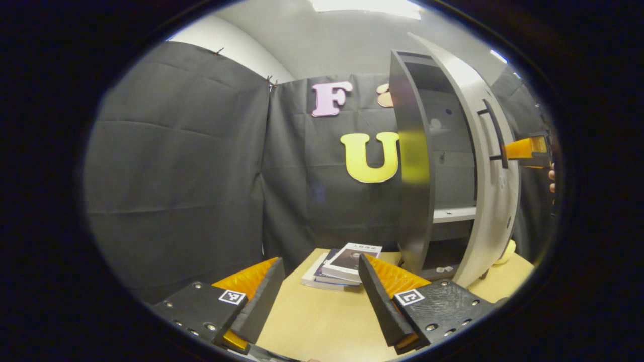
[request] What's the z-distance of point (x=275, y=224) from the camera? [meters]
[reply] Point (x=275, y=224) sits about 1.046 meters away.
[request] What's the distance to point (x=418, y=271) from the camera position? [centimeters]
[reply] The depth is 34.3 centimeters.
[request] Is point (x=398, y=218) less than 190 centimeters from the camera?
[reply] Yes
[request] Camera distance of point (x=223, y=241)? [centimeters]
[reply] Roughly 68.3 centimeters.
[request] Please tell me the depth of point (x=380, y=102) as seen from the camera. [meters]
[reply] I'd say 0.921 meters.
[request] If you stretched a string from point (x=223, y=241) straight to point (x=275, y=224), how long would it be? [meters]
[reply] It comes to 0.417 meters.
